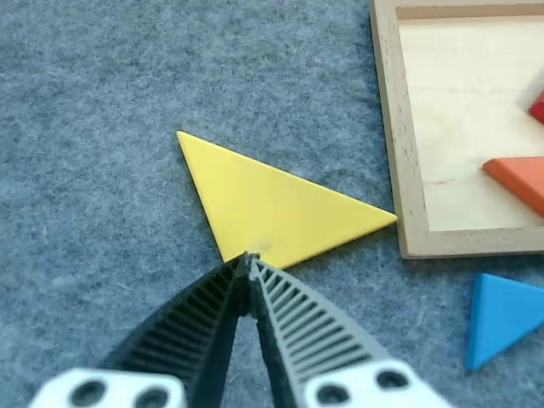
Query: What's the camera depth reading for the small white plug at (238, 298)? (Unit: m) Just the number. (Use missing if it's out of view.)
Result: missing
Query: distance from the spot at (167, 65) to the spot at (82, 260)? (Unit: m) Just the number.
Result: 0.092
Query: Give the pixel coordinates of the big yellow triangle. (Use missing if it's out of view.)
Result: (263, 207)
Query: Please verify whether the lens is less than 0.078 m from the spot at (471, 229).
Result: Nope
